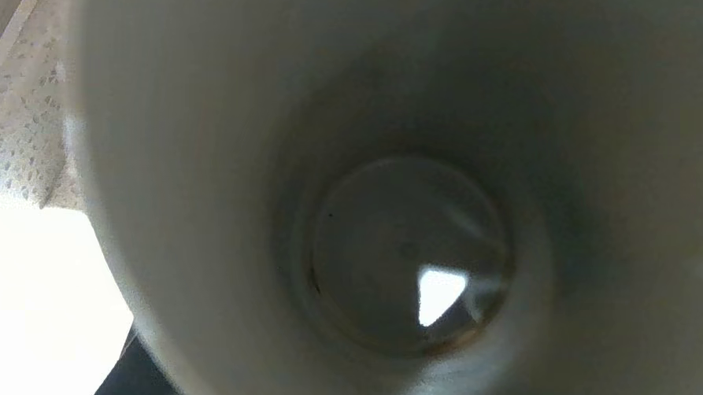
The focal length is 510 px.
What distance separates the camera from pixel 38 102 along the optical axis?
0.217 metres

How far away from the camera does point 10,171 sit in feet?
0.692

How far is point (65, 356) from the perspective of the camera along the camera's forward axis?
8.17 inches

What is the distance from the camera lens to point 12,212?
21.7 centimetres

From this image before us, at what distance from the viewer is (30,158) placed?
217mm

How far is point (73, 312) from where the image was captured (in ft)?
0.705

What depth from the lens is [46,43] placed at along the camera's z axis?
0.720 feet
